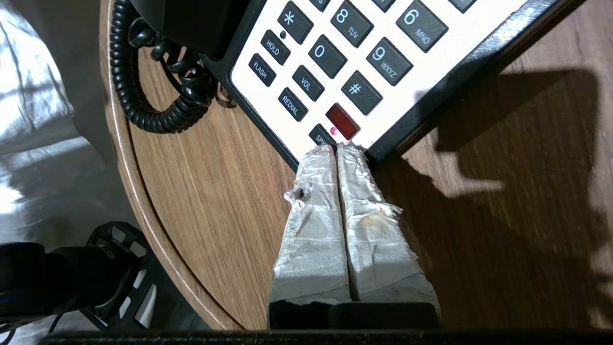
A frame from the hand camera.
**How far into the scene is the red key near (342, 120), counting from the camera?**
127 mm

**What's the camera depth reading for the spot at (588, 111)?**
117 mm

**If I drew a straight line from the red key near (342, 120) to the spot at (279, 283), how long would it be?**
75 mm

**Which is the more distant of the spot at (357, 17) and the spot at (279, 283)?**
The spot at (357, 17)

